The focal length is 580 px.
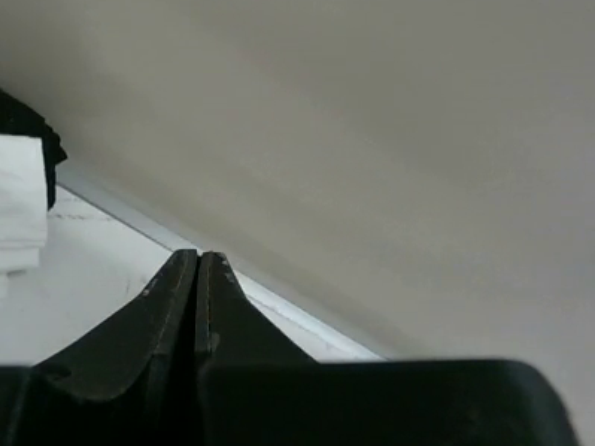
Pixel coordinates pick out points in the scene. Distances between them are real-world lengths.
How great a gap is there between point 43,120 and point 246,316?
0.491 m

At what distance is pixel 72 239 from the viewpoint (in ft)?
1.728

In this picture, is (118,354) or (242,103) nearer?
(118,354)

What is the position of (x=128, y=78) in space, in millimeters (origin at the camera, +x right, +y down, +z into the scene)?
(-146, -126, 486)

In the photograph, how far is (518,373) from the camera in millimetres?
37

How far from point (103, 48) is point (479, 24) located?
29.2 centimetres

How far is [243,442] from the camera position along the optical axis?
0.031 m

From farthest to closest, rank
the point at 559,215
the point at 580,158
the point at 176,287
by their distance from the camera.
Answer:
the point at 559,215 → the point at 580,158 → the point at 176,287

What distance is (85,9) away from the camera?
1.462ft

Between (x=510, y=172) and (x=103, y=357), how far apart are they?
44.4 centimetres

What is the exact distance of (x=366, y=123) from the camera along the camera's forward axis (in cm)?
46.9

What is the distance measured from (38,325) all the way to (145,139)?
19.4 centimetres

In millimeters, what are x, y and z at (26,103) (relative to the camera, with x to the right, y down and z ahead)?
(-264, -116, 532)

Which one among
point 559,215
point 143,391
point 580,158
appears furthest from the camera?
point 559,215

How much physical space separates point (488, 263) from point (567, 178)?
0.114 metres

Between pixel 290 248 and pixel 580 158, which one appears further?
pixel 290 248

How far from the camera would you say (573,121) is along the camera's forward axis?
432 mm

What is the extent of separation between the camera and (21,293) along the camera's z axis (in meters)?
0.472

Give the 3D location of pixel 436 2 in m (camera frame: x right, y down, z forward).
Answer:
(0.089, -0.144, 0.388)

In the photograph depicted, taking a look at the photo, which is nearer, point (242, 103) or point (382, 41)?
point (382, 41)

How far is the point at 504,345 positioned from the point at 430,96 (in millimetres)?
314

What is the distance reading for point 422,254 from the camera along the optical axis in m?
0.563

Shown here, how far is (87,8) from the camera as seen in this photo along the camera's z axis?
445 mm
